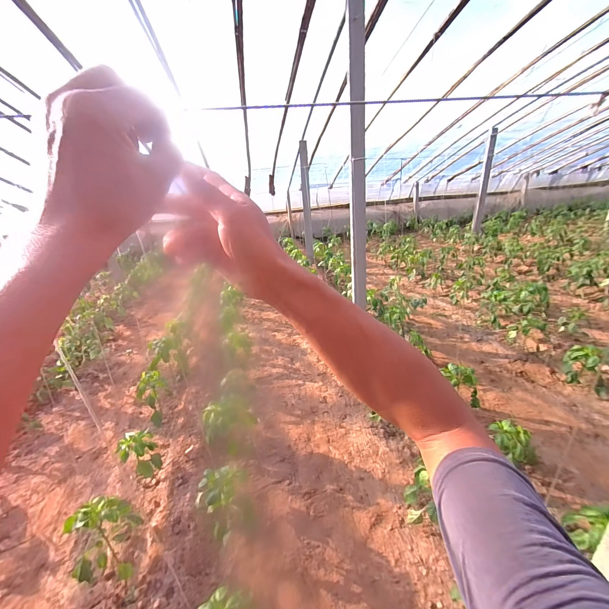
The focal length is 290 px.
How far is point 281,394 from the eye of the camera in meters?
2.488

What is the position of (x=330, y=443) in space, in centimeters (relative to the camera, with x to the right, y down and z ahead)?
(18.2, 96.8, 202.3)

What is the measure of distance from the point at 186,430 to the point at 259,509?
81.9cm

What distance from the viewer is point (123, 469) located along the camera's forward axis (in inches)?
75.70

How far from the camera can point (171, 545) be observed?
1.445 metres

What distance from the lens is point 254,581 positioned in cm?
135.2

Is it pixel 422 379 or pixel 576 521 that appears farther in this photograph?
pixel 576 521

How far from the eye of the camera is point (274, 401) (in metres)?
2.426

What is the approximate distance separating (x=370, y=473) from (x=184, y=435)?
4.254 feet

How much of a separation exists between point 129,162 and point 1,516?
101.13 inches

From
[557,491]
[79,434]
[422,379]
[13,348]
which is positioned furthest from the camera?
[79,434]

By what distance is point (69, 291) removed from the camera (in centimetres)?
20.7

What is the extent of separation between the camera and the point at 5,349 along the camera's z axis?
178 mm

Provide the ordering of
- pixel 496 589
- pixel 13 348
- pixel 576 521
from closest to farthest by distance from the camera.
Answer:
pixel 13 348, pixel 496 589, pixel 576 521

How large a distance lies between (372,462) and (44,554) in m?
1.854

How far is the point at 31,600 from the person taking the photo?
135.6cm

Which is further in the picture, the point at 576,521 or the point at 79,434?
the point at 79,434

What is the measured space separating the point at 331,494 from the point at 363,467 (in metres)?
0.283

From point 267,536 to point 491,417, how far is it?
1.635 m

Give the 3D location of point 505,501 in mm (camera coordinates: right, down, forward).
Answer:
(168, 165, 243)

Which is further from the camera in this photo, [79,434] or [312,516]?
[79,434]

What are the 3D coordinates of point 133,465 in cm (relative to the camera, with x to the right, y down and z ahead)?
(-110.3, 103.8, 187.4)

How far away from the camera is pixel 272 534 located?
4.983ft
